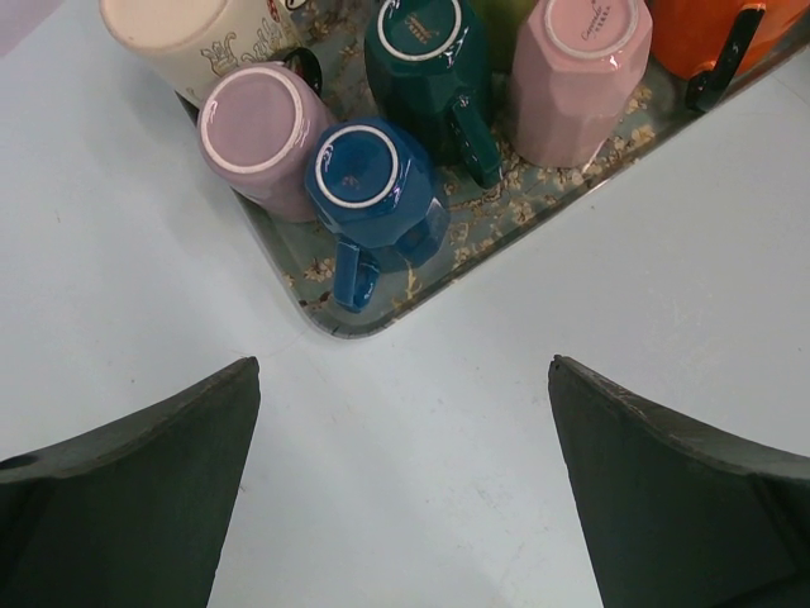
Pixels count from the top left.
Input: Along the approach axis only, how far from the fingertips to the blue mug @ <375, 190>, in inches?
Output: 5.4 in from the fingertips.
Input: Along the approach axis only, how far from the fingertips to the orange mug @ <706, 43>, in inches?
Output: 9.9 in from the fingertips.
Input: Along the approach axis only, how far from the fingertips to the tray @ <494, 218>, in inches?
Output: 8.0 in from the fingertips.
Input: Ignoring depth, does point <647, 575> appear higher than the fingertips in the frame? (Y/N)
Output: N.
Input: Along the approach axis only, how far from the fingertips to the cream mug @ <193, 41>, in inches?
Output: 9.4 in from the fingertips.
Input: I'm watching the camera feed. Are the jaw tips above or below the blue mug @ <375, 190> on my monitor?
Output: The jaw tips appear below the blue mug @ <375, 190> in the image.
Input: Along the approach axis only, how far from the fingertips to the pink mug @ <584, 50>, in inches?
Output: 7.4 in from the fingertips.
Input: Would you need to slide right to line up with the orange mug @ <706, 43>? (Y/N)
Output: Y
